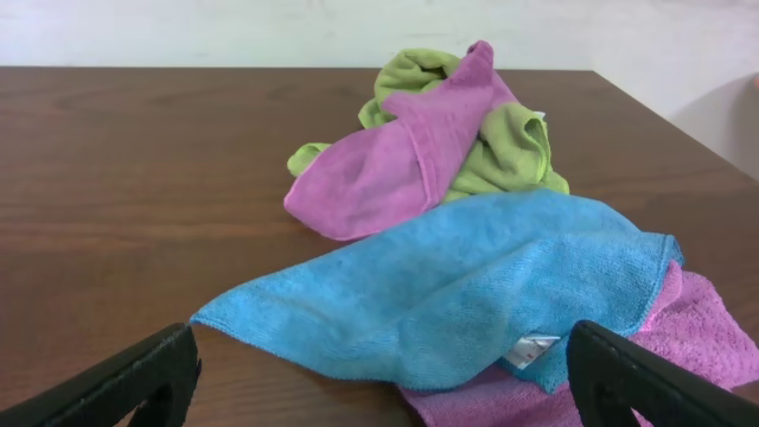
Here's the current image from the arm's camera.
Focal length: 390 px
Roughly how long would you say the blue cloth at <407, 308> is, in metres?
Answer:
0.249
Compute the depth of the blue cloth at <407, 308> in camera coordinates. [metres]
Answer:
0.255
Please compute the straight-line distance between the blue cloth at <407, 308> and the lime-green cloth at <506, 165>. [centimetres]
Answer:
16.5
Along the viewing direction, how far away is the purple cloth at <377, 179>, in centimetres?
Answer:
31.4
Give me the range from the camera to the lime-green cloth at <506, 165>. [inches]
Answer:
13.4
